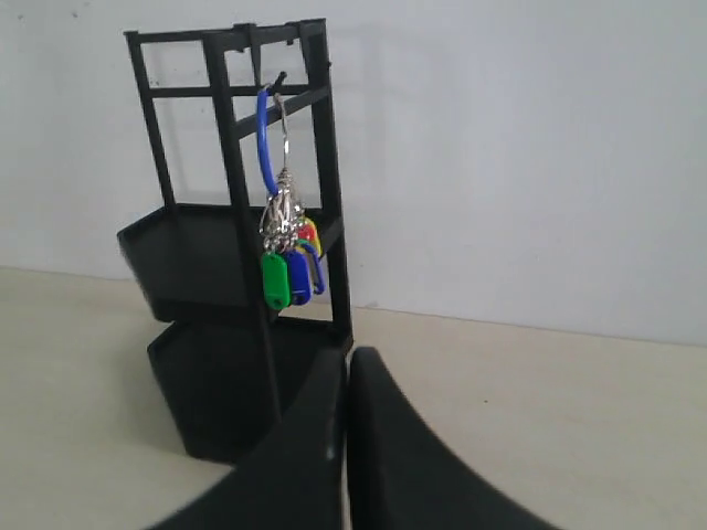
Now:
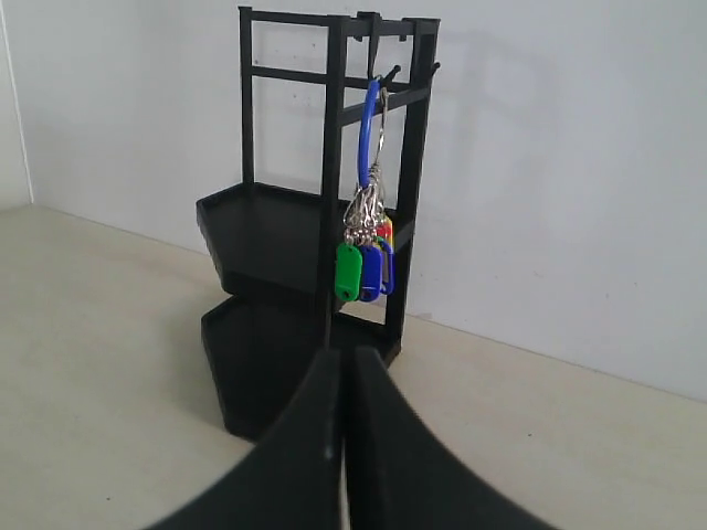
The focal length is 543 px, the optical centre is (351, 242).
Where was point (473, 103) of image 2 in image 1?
[377, 92]
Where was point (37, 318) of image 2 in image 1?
out of view
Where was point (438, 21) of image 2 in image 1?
[323, 21]
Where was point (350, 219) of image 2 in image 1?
[267, 228]
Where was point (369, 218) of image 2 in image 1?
[286, 223]
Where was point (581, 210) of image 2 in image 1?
[495, 178]
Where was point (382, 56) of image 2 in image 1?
[282, 59]
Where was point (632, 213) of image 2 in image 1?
[540, 173]
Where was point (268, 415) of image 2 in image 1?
[228, 433]
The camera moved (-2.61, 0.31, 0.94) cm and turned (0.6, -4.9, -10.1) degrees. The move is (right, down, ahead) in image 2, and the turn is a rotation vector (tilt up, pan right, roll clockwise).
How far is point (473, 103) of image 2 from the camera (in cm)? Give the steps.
Same point in image 1: (377, 92)
Lens distortion: small
Without the rotation = (377, 92) rotated by (-0.6, 4.9, 10.1) degrees = (449, 108)
Parallax in x = 449 - 473 = -24 px
Pixels from centre = 449 - 351 = 98 px
Depth = (focal length * move right - pixels from centre * move ahead) / parallax = (543 * (-2.61) - 98 * 0.94) / (-24) = (-1417.23 - 92.12) / (-24) = -1509.35 / (-24) = 62.9 cm
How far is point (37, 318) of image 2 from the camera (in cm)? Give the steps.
Same point in image 1: out of view, so can't triangulate
Depth: about 71.9 cm
